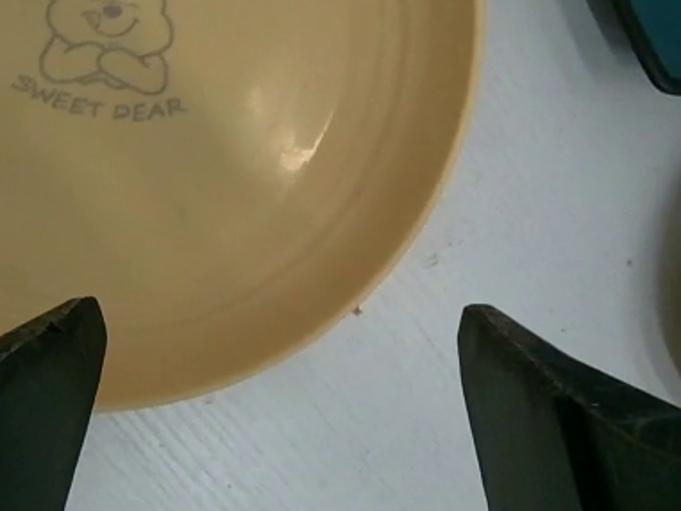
the surface at (174, 209) distance from the surface at (27, 86): 5.2cm.
the surface at (74, 68) distance to camera: 18.6cm.
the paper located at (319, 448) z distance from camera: Not in frame.
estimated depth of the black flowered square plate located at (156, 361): Not found.
